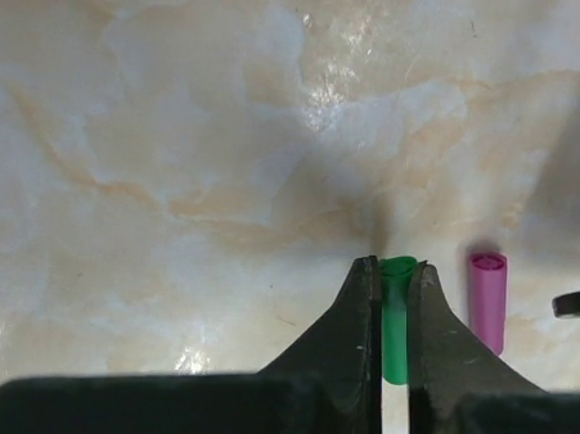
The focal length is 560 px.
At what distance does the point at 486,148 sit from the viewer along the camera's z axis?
5.89 inches

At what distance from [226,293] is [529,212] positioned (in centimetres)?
9.5

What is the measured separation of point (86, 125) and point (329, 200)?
58 mm

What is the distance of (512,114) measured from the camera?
0.146m

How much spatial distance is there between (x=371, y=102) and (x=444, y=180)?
0.113ft

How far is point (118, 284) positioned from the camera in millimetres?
142

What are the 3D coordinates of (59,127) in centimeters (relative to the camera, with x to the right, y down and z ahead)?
(-4.5, -1.8, 12.0)

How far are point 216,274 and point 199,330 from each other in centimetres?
1.8

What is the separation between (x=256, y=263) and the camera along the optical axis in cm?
15.0

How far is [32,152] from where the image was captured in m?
0.121

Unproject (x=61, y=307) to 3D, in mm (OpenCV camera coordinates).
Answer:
(-52, 21, 141)

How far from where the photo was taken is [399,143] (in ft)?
0.465

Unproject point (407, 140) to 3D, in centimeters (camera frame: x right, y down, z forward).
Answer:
(3.1, -2.0, 14.2)

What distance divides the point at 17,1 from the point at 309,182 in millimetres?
69

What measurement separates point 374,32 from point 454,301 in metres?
0.095

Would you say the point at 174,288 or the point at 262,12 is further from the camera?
the point at 174,288

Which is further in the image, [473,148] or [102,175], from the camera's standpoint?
[473,148]

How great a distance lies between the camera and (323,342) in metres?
0.094

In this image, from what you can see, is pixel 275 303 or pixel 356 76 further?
pixel 275 303

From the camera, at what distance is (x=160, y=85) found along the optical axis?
120 mm

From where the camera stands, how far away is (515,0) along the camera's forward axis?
0.129 metres
